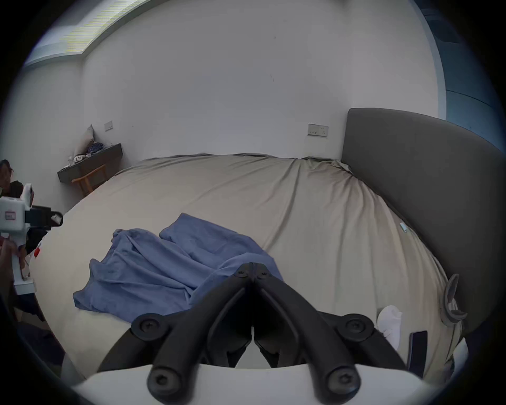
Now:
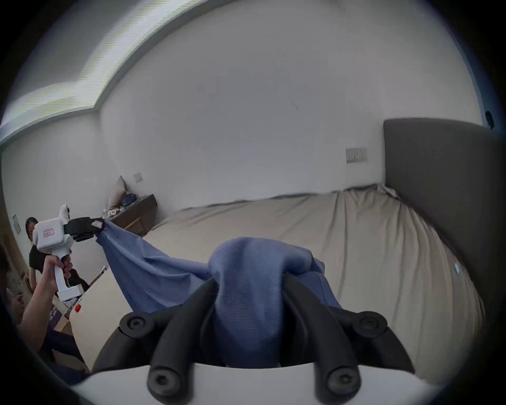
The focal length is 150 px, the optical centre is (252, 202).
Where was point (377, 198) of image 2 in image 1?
[330, 168]
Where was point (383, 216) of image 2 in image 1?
[333, 179]
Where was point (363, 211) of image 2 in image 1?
[315, 173]
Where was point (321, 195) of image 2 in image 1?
[279, 158]
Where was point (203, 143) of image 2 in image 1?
[181, 96]
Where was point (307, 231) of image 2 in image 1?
[262, 177]
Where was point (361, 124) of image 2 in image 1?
[327, 106]
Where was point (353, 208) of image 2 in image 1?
[306, 169]
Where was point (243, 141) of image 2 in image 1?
[218, 99]
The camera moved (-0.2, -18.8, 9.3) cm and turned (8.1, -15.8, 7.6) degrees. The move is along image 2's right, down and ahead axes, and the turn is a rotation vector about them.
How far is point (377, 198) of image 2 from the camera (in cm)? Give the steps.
Match in image 1: (330, 168)
Lens distortion: too large to triangulate
Depth by eye: about 75.9 cm
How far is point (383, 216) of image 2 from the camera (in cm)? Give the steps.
Match in image 1: (333, 179)
Lens distortion: too large to triangulate
Depth by eye: about 59.4 cm
